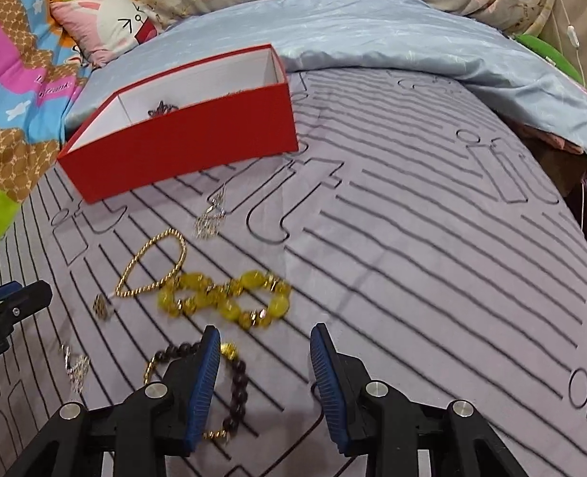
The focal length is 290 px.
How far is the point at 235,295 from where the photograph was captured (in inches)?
6.73

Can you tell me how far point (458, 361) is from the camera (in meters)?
0.128

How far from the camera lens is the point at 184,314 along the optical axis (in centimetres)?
16.6

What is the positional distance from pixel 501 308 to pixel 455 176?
0.114 m

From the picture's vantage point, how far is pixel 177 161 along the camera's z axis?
242 mm

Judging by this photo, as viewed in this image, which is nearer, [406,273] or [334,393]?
[334,393]

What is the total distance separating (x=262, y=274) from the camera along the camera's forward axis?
0.174 metres

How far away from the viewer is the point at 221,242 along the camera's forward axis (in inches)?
7.84

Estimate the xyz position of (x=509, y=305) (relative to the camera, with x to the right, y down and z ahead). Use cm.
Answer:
(13.2, 3.7, 14.0)

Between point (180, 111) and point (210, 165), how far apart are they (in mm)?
60

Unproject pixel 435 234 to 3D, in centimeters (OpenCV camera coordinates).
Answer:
(9.3, -0.4, 17.9)

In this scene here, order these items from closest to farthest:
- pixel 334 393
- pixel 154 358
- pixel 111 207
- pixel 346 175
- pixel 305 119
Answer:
1. pixel 334 393
2. pixel 154 358
3. pixel 346 175
4. pixel 111 207
5. pixel 305 119

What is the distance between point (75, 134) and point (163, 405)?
30.8cm

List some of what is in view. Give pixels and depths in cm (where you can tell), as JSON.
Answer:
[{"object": "red box", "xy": [186, 150], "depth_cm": 23.6}, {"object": "silver pendant", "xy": [211, 217], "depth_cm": 21.5}, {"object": "gold chain", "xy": [152, 265]}, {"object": "dark bead bracelet", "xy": [236, 384]}, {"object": "yellow stone bracelet", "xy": [225, 299]}]

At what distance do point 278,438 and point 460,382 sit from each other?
0.314 ft

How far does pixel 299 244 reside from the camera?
189 mm

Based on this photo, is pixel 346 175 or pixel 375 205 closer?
pixel 375 205

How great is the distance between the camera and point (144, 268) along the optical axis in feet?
0.630
